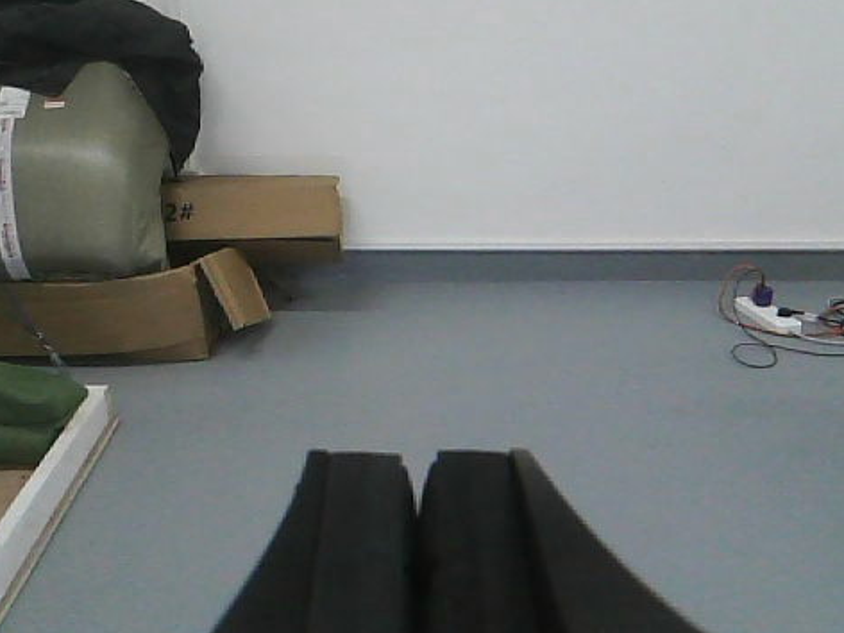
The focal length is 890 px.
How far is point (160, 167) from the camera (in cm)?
226.8
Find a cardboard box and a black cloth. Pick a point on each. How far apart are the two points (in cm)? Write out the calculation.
Cardboard box: at (278, 219), depth ≈ 236.7 cm
Black cloth: at (38, 24), depth ≈ 217.0 cm
Offset in the image plane ≈ 71.4 cm
Depth offset = 236.7 − 217.0 = 19.7 cm
Distance = √(offset in the image plane² + depth offset²) = √(71.4² + 19.7²) = 74.1 cm
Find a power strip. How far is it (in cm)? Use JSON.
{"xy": [759, 317], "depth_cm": 243.2}
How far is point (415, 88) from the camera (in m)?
2.529
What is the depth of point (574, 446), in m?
1.854
